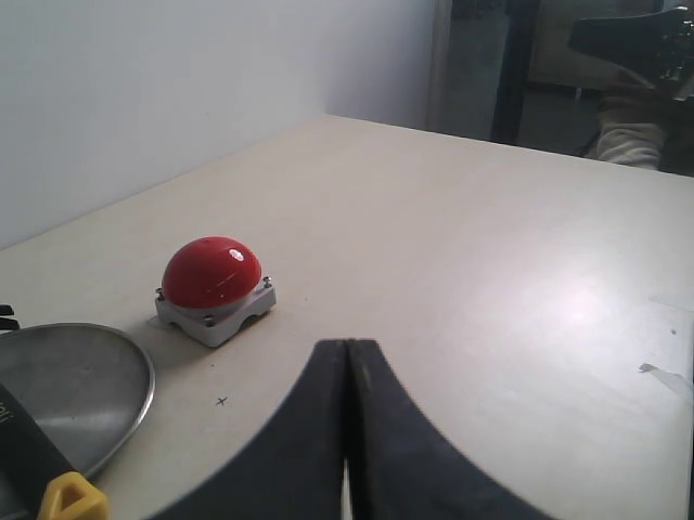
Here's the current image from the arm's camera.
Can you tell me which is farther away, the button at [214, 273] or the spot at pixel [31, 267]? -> the spot at pixel [31, 267]
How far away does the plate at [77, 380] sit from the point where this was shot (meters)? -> 0.441 meters
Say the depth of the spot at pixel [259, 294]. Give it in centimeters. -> 50.6 centimeters
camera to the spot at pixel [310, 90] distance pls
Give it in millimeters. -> 1072 millimeters
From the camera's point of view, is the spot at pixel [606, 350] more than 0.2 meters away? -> yes
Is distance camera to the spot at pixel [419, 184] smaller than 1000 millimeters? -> yes
